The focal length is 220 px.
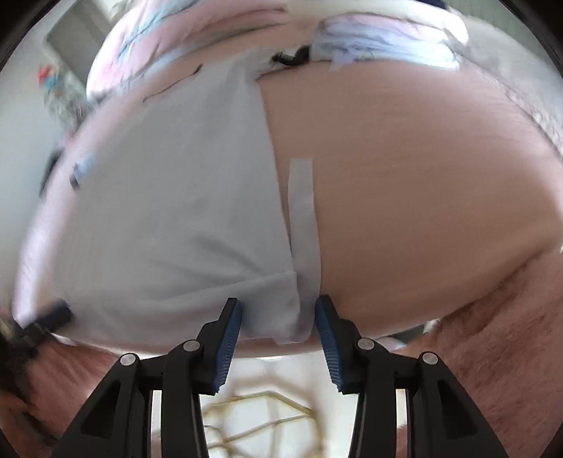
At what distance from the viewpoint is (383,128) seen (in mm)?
179

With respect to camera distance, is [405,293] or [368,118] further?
[368,118]

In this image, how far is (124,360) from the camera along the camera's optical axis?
59 mm

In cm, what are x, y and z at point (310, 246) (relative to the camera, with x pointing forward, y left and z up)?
(14.3, -1.9, -1.1)

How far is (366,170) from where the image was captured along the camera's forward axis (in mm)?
161

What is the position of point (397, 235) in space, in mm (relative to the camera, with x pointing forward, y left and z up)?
(132, -76, -3)

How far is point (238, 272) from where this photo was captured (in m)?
0.146

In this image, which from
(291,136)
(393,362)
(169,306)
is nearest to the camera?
(393,362)

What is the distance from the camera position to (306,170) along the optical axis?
0.570 feet

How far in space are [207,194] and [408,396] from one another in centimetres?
19.9

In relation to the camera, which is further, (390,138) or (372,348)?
(390,138)

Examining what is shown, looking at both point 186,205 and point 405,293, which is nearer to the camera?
point 405,293

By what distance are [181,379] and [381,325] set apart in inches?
4.32

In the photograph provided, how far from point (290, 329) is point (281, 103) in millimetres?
233

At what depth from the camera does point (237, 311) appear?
0.370ft

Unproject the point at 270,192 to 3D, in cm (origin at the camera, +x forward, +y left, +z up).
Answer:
(17.1, 0.8, 2.9)

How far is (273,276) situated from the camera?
0.136 metres

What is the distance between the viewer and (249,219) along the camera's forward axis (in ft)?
0.536

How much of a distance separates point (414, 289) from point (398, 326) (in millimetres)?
24

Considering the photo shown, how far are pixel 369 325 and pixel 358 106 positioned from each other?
0.684ft

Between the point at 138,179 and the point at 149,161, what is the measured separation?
30mm

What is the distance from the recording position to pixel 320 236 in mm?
145

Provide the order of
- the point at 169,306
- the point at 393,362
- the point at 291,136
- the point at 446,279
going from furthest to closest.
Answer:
the point at 291,136
the point at 169,306
the point at 446,279
the point at 393,362
